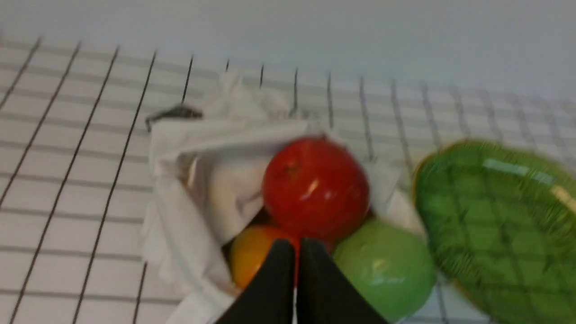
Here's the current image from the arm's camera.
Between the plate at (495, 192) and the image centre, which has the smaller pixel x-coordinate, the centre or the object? the centre
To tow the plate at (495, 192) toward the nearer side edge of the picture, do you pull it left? no
